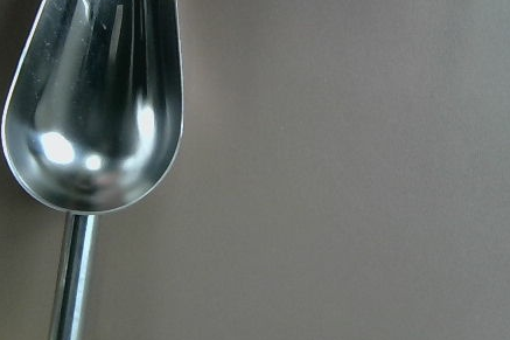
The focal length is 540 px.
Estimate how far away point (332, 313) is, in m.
0.345
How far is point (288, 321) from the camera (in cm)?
34.5
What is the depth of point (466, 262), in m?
0.344
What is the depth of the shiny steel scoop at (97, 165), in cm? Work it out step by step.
True size: about 8.8 cm
Edges: (8, 165), (170, 165)
Size in the image = 170 - 8 = 162 px
Distance from the camera = focal length * true size / size in the image = 540 * 8.8 / 162 = 29.3 cm
